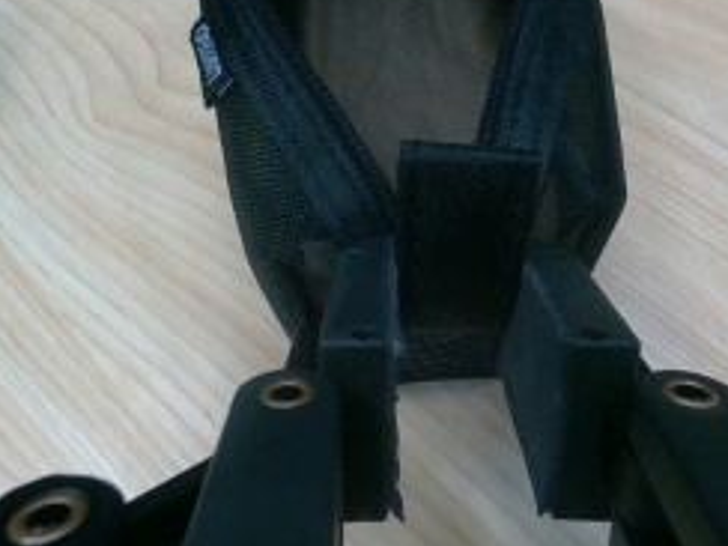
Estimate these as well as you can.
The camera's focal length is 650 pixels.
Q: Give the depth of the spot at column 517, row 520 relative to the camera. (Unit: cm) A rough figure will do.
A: about 14 centimeters
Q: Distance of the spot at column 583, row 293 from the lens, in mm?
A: about 86 millimeters
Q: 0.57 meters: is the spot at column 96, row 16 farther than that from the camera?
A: nope
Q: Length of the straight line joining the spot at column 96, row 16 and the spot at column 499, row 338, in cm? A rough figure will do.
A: about 23 centimeters
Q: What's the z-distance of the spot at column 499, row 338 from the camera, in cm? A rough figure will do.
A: about 11 centimeters
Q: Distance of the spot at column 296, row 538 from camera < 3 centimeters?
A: nope
